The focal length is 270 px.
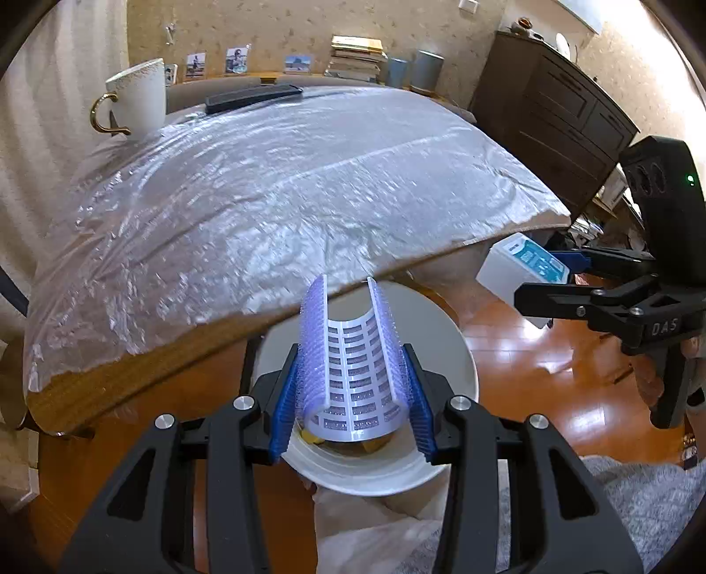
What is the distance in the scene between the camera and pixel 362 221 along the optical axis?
0.208 meters

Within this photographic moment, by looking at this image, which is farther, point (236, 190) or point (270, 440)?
point (236, 190)

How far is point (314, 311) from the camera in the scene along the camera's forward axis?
0.339ft

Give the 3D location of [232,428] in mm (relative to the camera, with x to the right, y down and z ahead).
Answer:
(-33, 39, 63)

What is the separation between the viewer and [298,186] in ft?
0.726

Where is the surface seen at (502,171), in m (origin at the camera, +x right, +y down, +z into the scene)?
(0.220, -0.168, 0.320)

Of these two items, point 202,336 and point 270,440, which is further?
point 202,336

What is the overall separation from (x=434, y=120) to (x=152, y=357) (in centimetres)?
49.5

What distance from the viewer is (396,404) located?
3.09 inches

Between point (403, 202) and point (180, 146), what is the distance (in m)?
0.267

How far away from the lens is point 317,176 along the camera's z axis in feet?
0.765

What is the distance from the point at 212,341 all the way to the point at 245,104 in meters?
0.361

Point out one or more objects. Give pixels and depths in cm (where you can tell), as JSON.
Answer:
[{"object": "wooden table", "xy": [132, 375], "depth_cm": 11.8}, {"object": "white bin", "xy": [459, 353], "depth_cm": 33.5}, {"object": "dark remote", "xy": [253, 97], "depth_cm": 31.5}, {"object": "grey sleeve", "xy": [640, 499]}, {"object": "floor", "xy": [529, 379], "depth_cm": 99.5}, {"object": "dark cabinet", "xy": [556, 115]}]

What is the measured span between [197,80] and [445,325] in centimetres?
146.0

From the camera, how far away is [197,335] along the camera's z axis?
14.1 cm

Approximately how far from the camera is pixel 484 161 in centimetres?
32.6

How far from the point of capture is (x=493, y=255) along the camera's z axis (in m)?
0.128

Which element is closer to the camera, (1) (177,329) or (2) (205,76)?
(1) (177,329)
